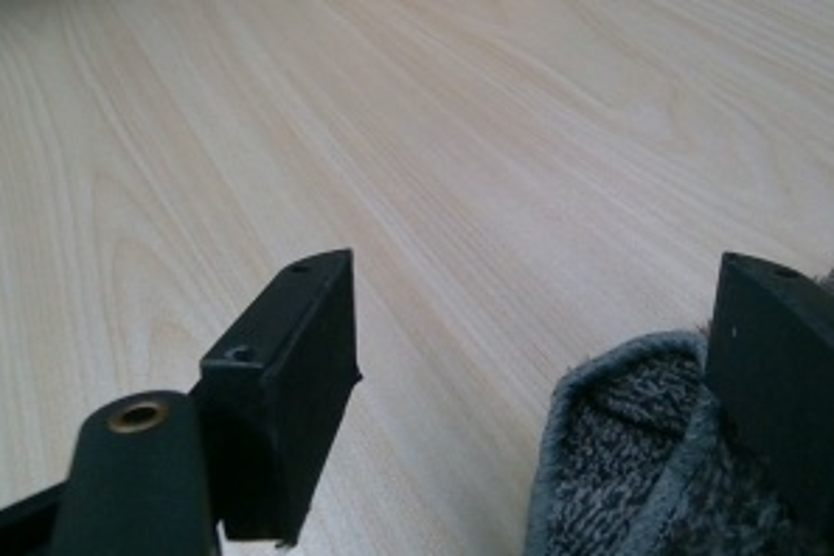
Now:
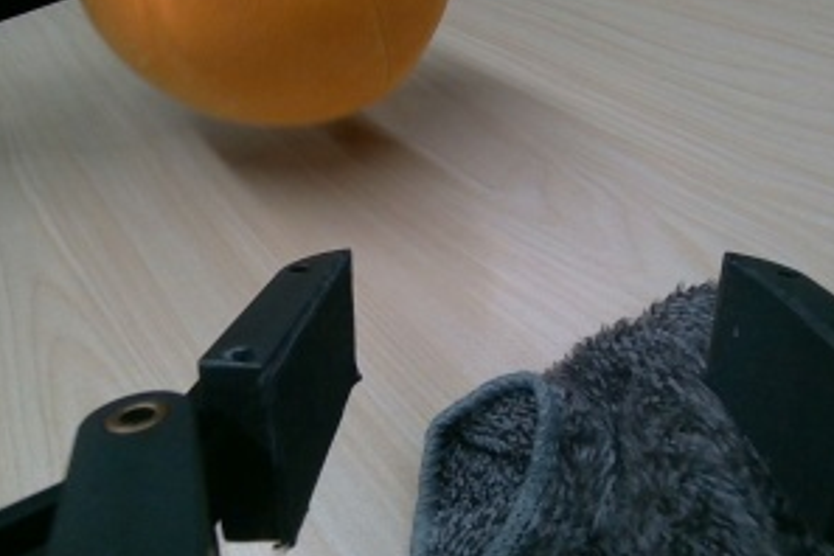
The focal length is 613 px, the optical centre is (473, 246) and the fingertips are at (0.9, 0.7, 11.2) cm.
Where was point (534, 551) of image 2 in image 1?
[685, 547]
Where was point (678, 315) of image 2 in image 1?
out of view
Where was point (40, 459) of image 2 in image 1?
[106, 371]
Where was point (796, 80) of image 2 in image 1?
out of view
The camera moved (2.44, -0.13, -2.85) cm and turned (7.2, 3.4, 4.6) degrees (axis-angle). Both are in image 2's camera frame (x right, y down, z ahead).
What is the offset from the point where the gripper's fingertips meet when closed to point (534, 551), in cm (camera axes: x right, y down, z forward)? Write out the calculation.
Match in image 1: (685, 547)
Lens distortion: small
Without the rotation = (685, 547) rotated by (-7.2, -3.4, -4.6) degrees = (686, 624)
Disparity in x = 686 - 534 = 152 px
Pixels from centre = 686 - 473 = 213 px
Depth = (focal length · move right - pixels from centre · move ahead) / disparity = (613 · 2.44 - 213 · (-2.85)) / 152 = (1495.72 - (-607.05)) / 152 = 2102.77 / 152 = 13.8 cm
Right of the camera = (x - centre x) · depth / focal length = (534 - 473) · 13.8 / 613 = 1.4 cm
Down from the camera = (y - centre y) · depth / focal length = (551 - 246) · 13.8 / 613 = 6.9 cm
From the fingertips = (right, down, depth) - fingertips = (1.4, 6.9, 13.8) - (0.9, 0.7, 11.2) = (0.5, 6.2, 2.6) cm
If I closed now, would that point be between the fingertips? no
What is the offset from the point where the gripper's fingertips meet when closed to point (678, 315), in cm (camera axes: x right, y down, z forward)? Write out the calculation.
Match in image 1: out of view, so can't triangulate
Depth ≈ 14.9 cm
Right of the camera = (x - centre x) · depth / focal length = (678 - 473) · 14.9 / 613 = 5.0 cm
Down from the camera = (y - centre y) · depth / focal length = (315 - 246) · 14.9 / 613 = 1.7 cm
From the fingertips = (right, down, depth) - fingertips = (5.0, 1.7, 14.9) - (0.9, 0.7, 11.2) = (4.1, 1.0, 3.7) cm
If I closed now, would that point be between the fingertips? no
